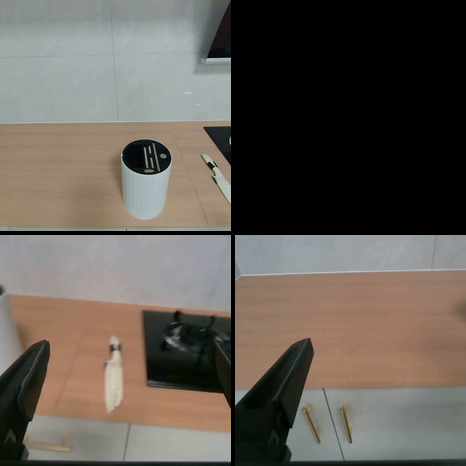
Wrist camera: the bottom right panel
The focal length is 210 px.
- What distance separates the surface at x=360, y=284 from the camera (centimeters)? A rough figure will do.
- 74 centimeters
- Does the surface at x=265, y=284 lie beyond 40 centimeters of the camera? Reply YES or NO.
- YES
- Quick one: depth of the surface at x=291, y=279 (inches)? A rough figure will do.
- 33 inches
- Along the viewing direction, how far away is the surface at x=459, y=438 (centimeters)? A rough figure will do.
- 54 centimeters
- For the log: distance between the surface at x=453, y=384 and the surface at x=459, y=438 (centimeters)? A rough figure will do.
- 28 centimeters
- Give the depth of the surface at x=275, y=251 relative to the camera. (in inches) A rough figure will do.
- 32 inches
